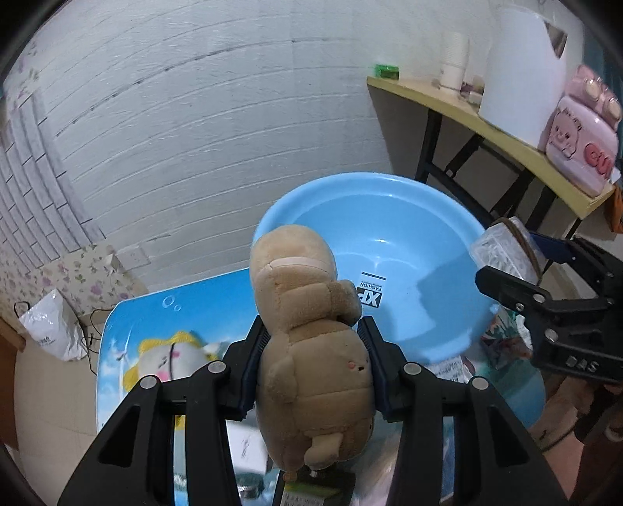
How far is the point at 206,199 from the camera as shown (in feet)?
2.052

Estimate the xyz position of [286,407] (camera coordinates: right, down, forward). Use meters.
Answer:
(-0.009, 0.050, 0.070)

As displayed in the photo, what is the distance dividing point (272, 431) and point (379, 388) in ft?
0.137

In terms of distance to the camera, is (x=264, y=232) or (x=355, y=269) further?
(x=355, y=269)

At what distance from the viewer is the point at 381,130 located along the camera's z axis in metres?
0.612

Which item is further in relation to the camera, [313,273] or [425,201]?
[425,201]

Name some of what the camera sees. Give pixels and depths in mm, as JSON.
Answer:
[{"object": "brown plush toy", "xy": [312, 350], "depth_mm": 79}, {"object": "light blue basin", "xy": [389, 249], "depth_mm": 320}]

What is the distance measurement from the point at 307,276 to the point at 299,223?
192 mm

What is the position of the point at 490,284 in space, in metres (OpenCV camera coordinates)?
(0.104, 0.014, 0.112)

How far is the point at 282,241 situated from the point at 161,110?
1.870ft

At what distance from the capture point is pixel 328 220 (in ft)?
1.000

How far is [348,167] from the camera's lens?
68.7cm

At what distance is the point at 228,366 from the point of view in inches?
2.96

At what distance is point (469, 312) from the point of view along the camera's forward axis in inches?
7.23

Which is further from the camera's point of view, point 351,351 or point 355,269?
point 355,269

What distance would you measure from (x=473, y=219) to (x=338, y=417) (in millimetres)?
263

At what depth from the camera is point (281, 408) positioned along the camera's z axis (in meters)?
0.071

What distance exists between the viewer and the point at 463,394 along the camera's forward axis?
0.198 ft
